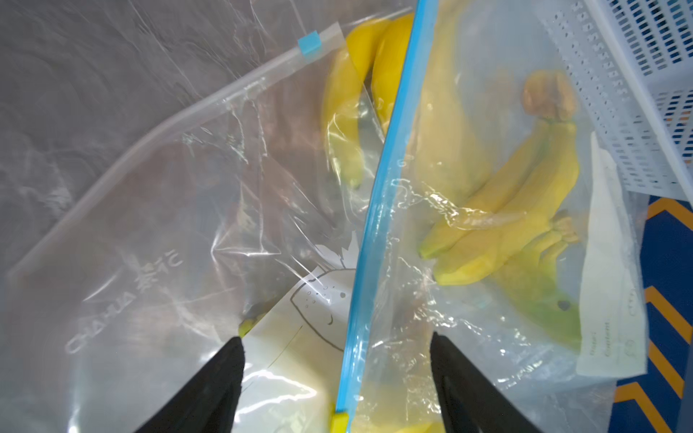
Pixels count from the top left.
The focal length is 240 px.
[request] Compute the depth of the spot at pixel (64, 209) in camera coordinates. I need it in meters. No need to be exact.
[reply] 0.17 meters.
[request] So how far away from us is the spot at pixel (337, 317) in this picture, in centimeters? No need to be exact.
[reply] 18 centimeters.
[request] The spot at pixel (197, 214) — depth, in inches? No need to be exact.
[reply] 8 inches.
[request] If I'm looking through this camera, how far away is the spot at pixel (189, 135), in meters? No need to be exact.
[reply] 0.19 meters.
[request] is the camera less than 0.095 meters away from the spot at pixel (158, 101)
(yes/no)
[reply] No.
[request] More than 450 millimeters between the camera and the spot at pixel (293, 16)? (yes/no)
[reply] No.
